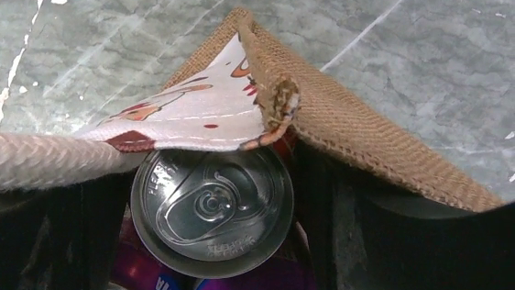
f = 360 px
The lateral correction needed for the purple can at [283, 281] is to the right.
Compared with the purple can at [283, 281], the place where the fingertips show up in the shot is higher.
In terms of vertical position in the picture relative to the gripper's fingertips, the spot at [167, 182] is further down.
